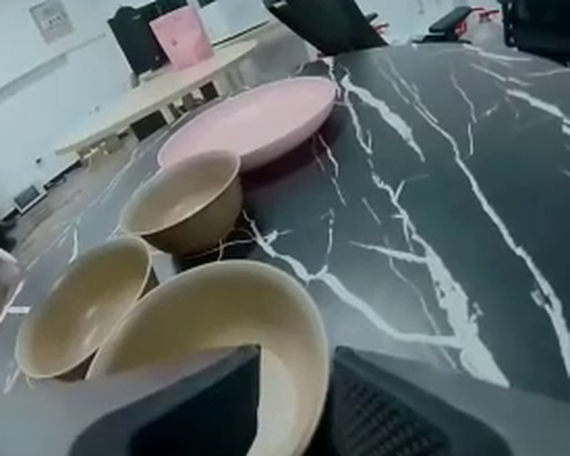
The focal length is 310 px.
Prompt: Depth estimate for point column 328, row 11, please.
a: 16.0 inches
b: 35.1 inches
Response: b

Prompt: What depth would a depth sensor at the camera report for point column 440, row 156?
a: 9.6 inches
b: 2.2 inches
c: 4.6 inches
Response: a

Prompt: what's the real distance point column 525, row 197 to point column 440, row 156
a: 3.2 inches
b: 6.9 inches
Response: a

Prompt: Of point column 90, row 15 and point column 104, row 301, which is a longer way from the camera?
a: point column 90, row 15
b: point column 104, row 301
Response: a

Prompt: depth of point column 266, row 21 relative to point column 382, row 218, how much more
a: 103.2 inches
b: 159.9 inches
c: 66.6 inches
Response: c

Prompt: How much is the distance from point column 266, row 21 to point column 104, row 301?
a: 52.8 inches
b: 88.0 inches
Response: b

